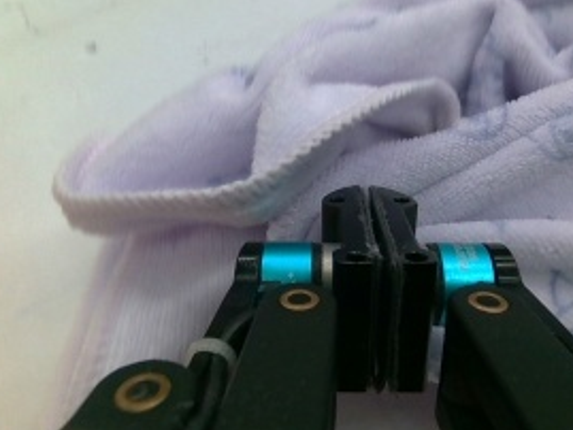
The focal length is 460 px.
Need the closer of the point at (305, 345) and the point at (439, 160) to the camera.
point at (305, 345)

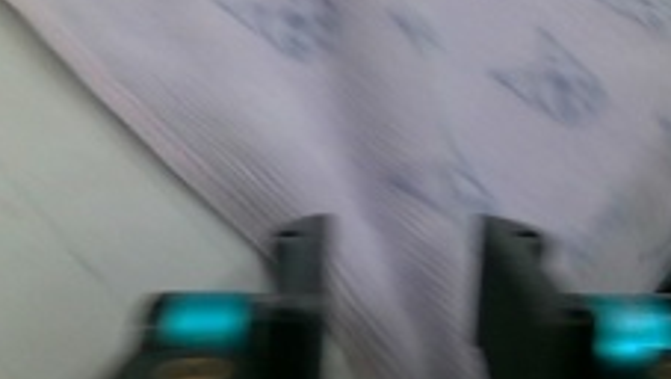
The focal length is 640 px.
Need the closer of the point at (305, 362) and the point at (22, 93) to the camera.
point at (305, 362)

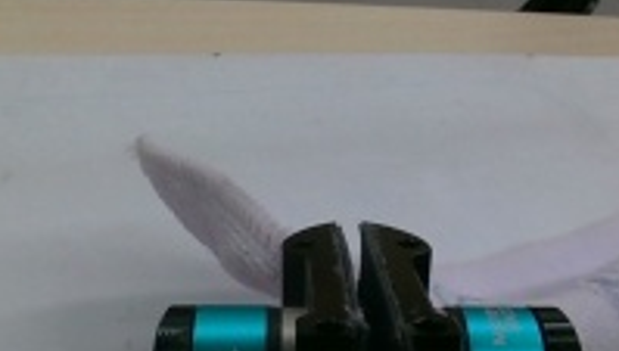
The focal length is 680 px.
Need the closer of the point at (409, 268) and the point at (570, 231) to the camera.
point at (409, 268)

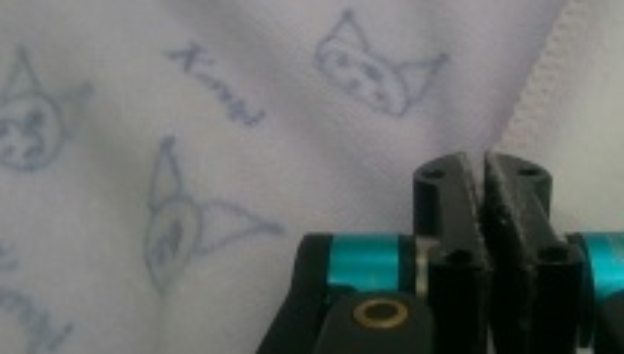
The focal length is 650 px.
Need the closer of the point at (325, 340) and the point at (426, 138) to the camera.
point at (325, 340)

